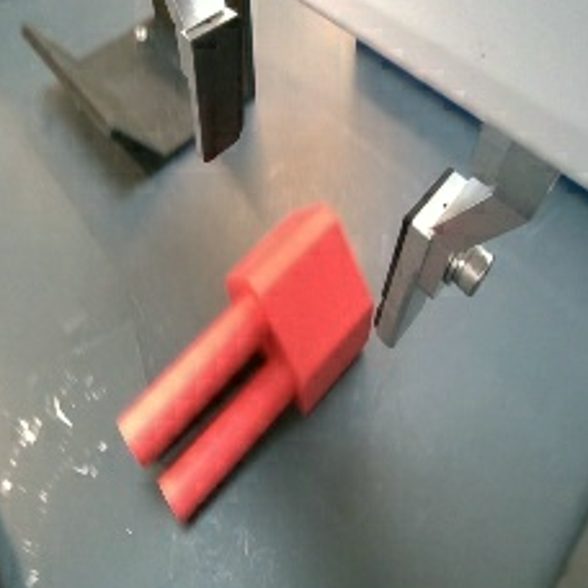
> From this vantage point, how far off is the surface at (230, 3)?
Approximately 24.7 cm
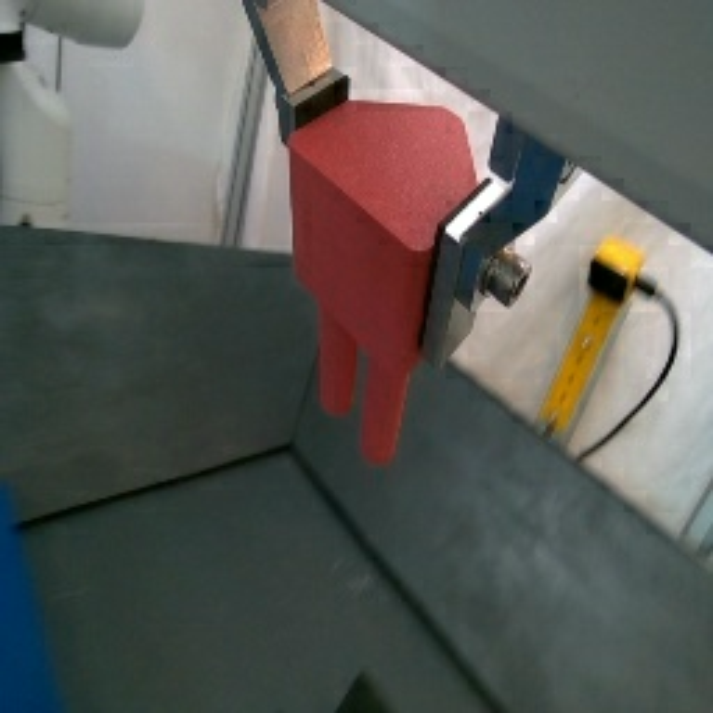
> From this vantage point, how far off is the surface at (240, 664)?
Approximately 35.7 cm
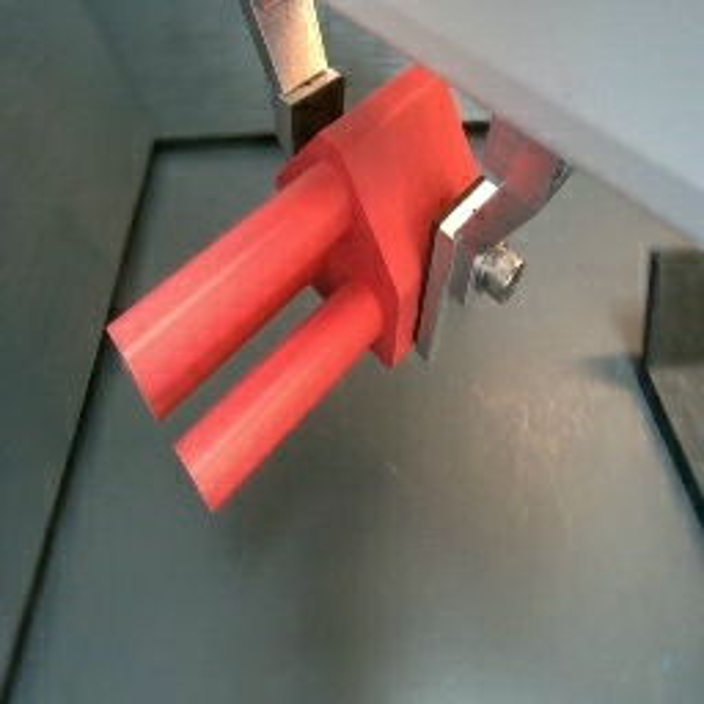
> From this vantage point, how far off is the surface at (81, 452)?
Approximately 18.0 cm
